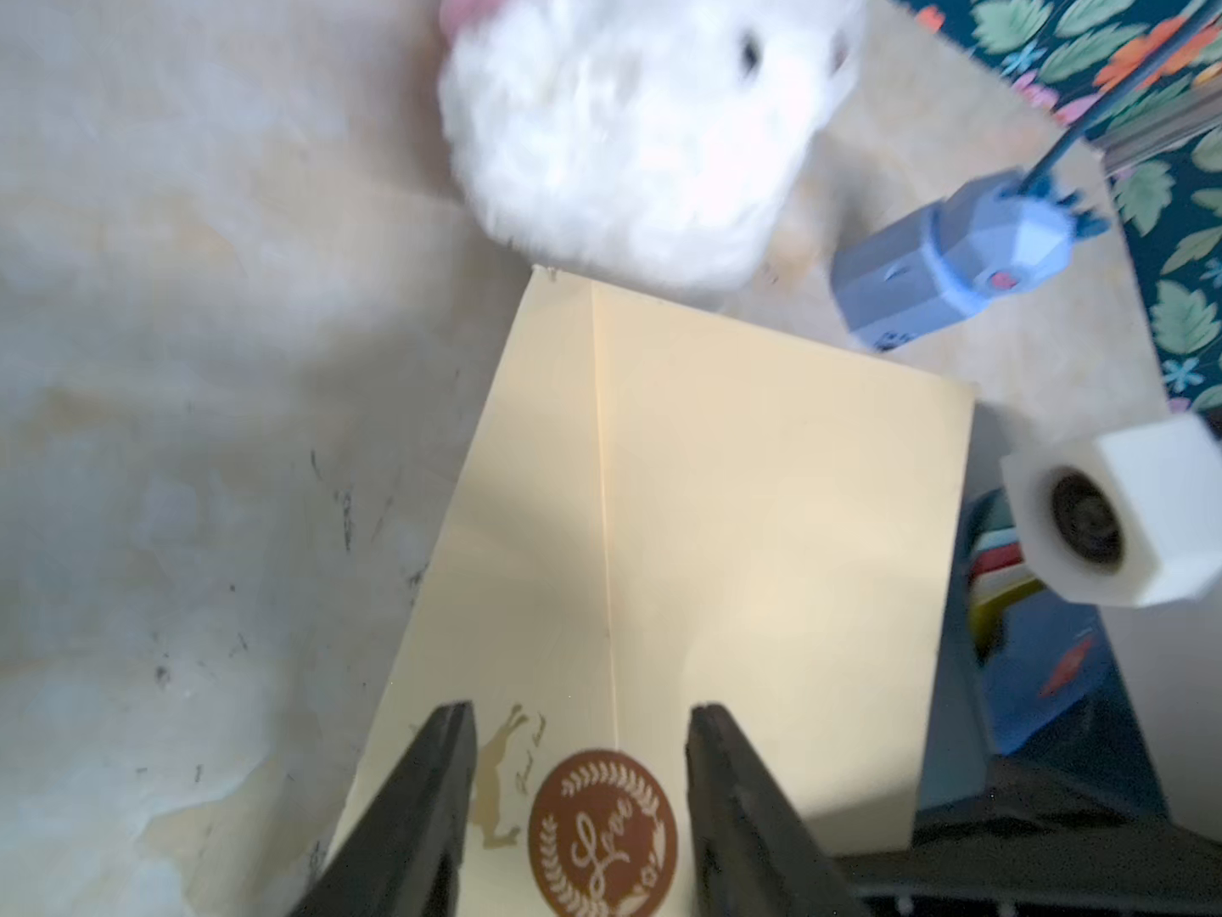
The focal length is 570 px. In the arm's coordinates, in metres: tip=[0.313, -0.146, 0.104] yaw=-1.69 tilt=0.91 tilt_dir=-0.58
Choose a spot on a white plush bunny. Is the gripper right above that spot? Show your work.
White plush bunny: pixel (652, 27)
Going straight down, the gripper lands at: (536, 712)
Offset right in the image ≈ 0.016 m
Offset up in the image ≈ 0.152 m
Image right, in the arm's axes = (cos(yaw), sin(yaw)) = (cos(-1.69), sin(-1.69)) = (-0.119, -0.993)
Image up, in the arm's axes = (-sin(yaw), cos(yaw)) = (0.993, -0.119)
Move = offset right × image right + offset up × image up = 0.016 × (-0.119, -0.993) + 0.152 × (0.993, -0.119) = (0.149, -0.034) m
Target = tip + move = (0.313, -0.146) + (0.149, -0.034) = (0.462, -0.180) m
Distance to move = √(0.149² + (-0.034)²) = 0.153 m
Lined up (within 0.02 m)? 0.153 ≥ 0.02, so no
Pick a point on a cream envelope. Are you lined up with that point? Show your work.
Cream envelope: pixel (697, 537)
Going straight down, the gripper lands at: (536, 712)
Offset right in the image ≈ 0.032 m
Offset up in the image ≈ 0.033 m
Image right, in the arm's axes = (cos(yaw), sin(yaw)) = (cos(-1.69), sin(-1.69)) = (-0.119, -0.993)
Image up, in the arm's axes = (-sin(yaw), cos(yaw)) = (0.993, -0.119)
Move = offset right × image right + offset up × image up = 0.032 × (-0.119, -0.993) + 0.033 × (0.993, -0.119) = (0.029, -0.036) m
Target = tip + move = (0.313, -0.146) + (0.029, -0.036) = (0.342, -0.182) m
Distance to move = √(0.029² + (-0.036)²) = 0.046 m
Lined up (within 0.02 m)? 0.046 ≥ 0.02, so no
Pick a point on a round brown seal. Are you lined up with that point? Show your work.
Round brown seal: pixel (578, 841)
Going straight down, the gripper lands at: (536, 712)
Offset right in the image ≈ 0.007 m
Offset up in the image ≈ -0.020 m
Image right, in the arm's axes = (cos(yaw), sin(yaw)) = (cos(-1.69), sin(-1.69)) = (-0.119, -0.993)
Image up, in the arm's axes = (-sin(yaw), cos(yaw)) = (0.993, -0.119)
Move = offset right × image right + offset up × image up = 0.007 × (-0.119, -0.993) + (-0.020) × (0.993, -0.119) = (-0.021, -0.005) m
Target = tip + move = (0.313, -0.146) + (-0.021, -0.005) = (0.292, -0.151) m
Distance to move = √((-0.021)² + (-0.005)²) = 0.022 m
Lined up (within 0.02 m)? 0.022 ≥ 0.02, so no
